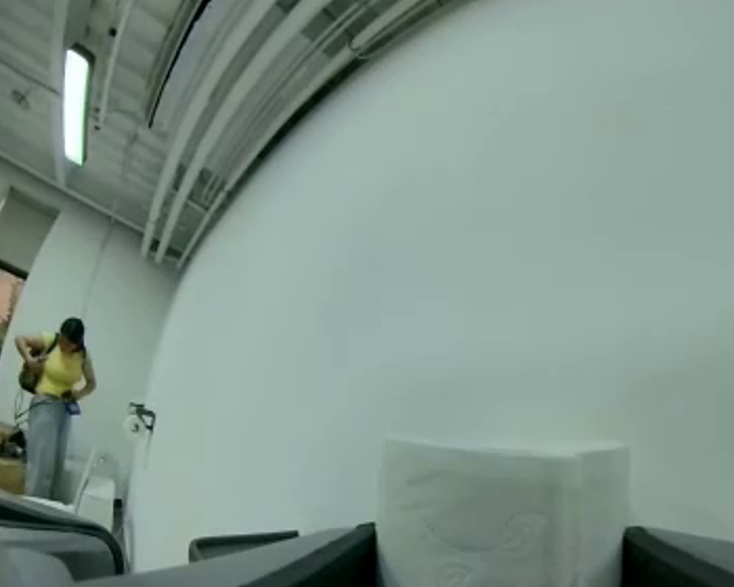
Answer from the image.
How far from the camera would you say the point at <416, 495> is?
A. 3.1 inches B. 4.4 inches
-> A.
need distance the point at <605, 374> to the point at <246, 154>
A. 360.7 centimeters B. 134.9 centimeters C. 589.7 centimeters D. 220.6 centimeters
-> D.
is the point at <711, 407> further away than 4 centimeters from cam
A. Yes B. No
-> A.
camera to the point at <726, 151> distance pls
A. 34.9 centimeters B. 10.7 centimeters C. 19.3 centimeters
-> B.
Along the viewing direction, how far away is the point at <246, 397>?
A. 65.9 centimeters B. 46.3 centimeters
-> B.
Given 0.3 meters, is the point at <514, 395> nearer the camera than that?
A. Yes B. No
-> A.
